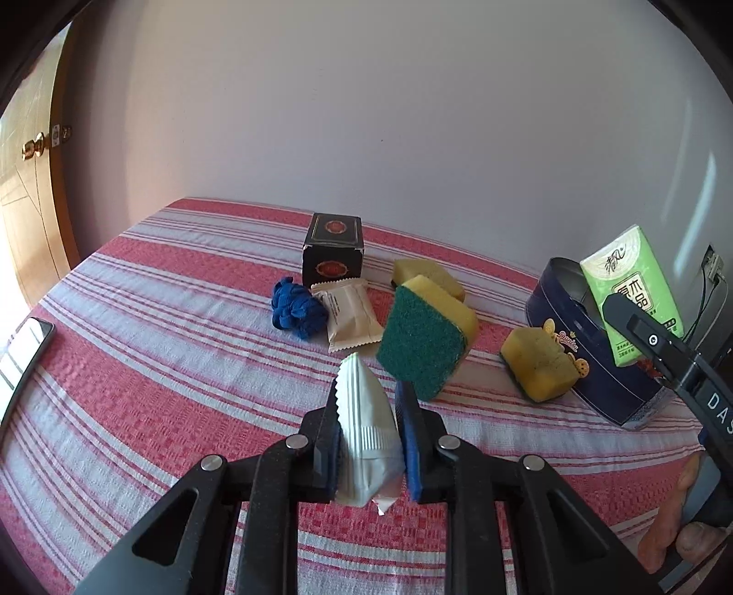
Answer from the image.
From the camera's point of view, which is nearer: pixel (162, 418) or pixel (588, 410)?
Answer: pixel (162, 418)
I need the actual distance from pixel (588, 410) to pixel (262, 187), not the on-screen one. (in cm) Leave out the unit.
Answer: 55.2
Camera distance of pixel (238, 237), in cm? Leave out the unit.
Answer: 32.8
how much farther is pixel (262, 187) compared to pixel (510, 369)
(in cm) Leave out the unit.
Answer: 19.0
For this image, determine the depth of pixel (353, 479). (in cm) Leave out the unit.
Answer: 7.3
